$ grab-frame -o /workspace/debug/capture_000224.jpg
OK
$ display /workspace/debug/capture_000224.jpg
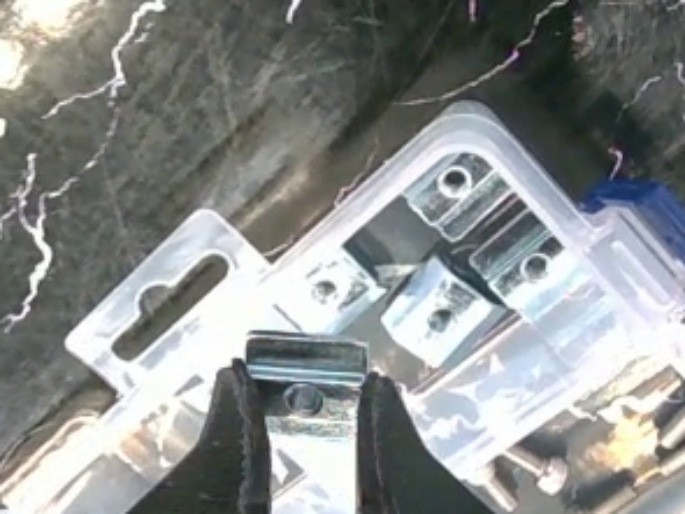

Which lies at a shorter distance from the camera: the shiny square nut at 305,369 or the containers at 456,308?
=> Pretty sure it's the shiny square nut.
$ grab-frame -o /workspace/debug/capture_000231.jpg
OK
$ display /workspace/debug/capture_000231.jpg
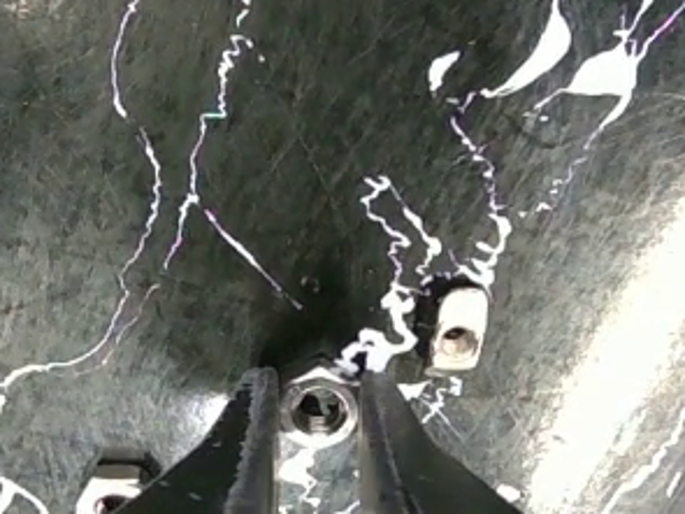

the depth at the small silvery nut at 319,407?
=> The small silvery nut at 319,407 sits about 0.153 meters away.
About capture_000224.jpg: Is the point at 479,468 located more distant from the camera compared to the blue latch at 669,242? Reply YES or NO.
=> YES
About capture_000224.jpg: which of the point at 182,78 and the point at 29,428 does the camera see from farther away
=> the point at 29,428
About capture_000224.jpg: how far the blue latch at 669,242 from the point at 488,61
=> They're about 0.053 meters apart.
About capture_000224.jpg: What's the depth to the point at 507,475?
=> The point at 507,475 sits about 0.207 meters away.
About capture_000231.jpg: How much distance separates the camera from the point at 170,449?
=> I'd say 0.156 meters.
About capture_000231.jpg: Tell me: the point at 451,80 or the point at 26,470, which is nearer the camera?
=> Should be the point at 451,80.
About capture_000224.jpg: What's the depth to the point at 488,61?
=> Somewhere near 0.176 meters.
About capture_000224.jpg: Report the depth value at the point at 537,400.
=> It's roughly 0.200 meters from the lens.
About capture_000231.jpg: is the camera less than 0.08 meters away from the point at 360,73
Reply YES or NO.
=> NO
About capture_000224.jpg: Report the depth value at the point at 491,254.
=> The camera is 0.182 meters from the point at 491,254.
